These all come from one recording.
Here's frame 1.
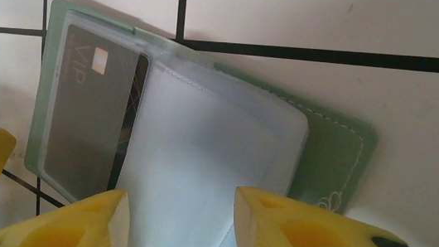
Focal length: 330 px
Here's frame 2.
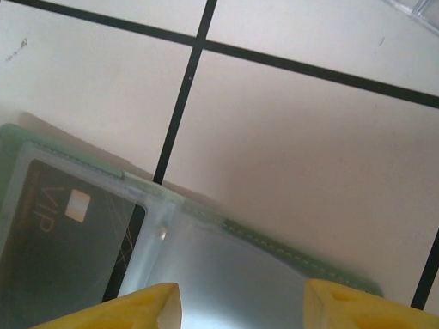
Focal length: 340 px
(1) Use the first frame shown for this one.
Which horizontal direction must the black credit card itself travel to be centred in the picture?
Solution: Right.
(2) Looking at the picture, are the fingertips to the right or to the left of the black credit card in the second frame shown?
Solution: Right.
